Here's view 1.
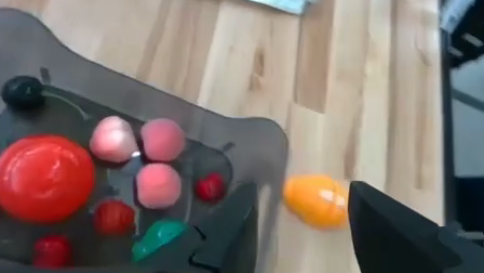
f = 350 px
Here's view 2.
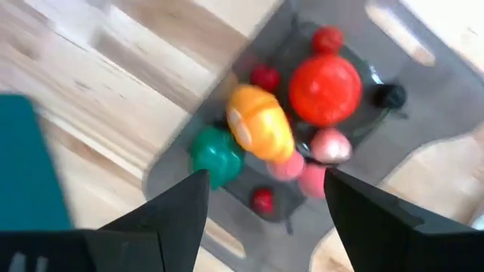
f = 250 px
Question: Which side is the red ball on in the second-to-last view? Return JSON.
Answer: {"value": "left"}

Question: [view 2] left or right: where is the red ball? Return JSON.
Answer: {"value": "right"}

